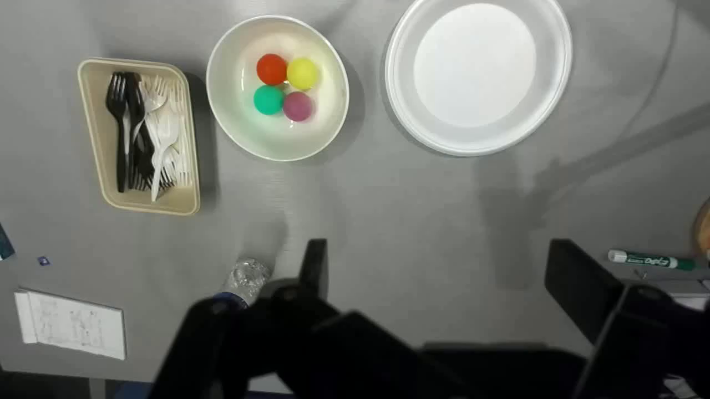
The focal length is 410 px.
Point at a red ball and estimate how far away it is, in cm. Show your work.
Position in the image: (271, 69)
Opposite edges: (271, 54), (271, 85)
Size in pixels = 85 - 54 = 31 px
Physical size ≈ 3.9 cm
Depth = focal length × physical size / size in pixels = 410 × 3.9 / 31 = 51.6 cm
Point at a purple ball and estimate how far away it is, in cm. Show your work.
Position in the image: (299, 106)
Opposite edges: (283, 107), (313, 107)
Size in pixels = 313 - 283 = 30 px
Physical size ≈ 3.9 cm
Depth = focal length × physical size / size in pixels = 410 × 3.9 / 30 = 53.3 cm
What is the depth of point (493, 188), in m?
0.598
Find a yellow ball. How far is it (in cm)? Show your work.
Position in the image: (303, 73)
Opposite edges: (303, 57), (303, 91)
Size in pixels = 91 - 57 = 34 px
Physical size ≈ 4.1 cm
Depth = focal length × physical size / size in pixels = 410 × 4.1 / 34 = 49.4 cm
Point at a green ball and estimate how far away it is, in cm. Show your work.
Position in the image: (269, 100)
Opposite edges: (253, 98), (283, 102)
Size in pixels = √((283 - 253)² + (102 - 98)²) = 30 px
Physical size ≈ 3.9 cm
Depth = focal length × physical size / size in pixels = 410 × 3.9 / 30 = 53.3 cm
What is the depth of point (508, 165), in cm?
58.1
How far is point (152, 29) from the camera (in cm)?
55.0
